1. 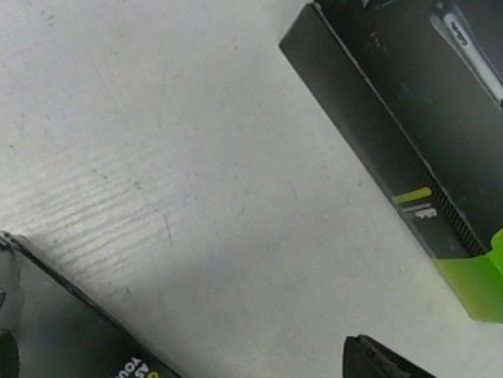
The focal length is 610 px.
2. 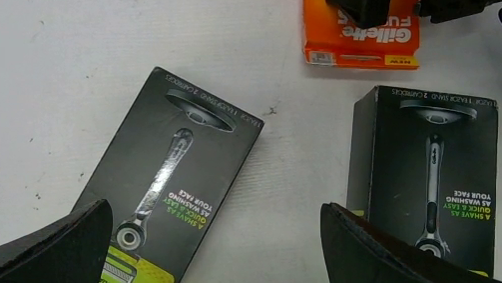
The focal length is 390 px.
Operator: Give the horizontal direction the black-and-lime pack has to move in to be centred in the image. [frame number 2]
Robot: right
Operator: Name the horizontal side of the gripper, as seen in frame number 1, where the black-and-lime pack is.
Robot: right
